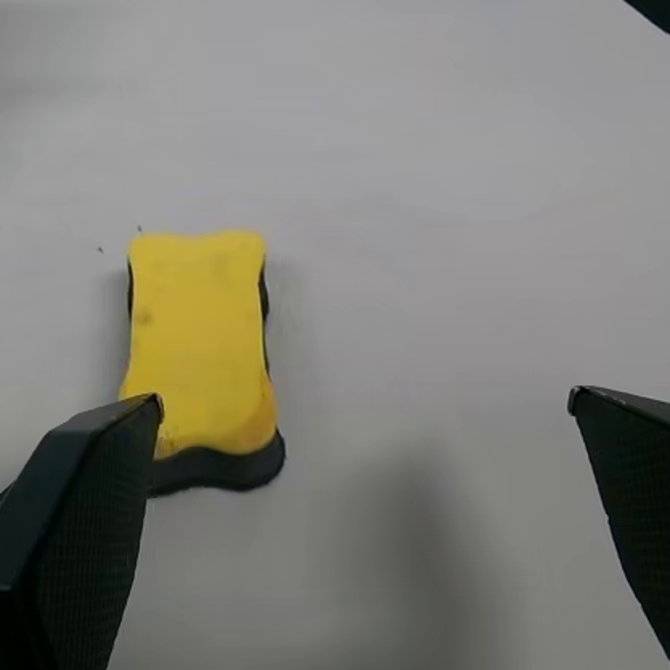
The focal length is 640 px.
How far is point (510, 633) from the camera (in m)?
0.12
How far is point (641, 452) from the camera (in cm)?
8.3
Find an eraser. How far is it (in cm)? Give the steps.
Pixel: (198, 352)
Opposite edges: (128, 368), (265, 355)
Apparent span = sqrt((265 - 128)^2 + (368 - 355)^2) = 138 px
Real span: about 2.9 cm
Depth = focal length * real span / apparent span = 640 * 2.9 / 138 = 13.4 cm
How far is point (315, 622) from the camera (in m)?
0.12
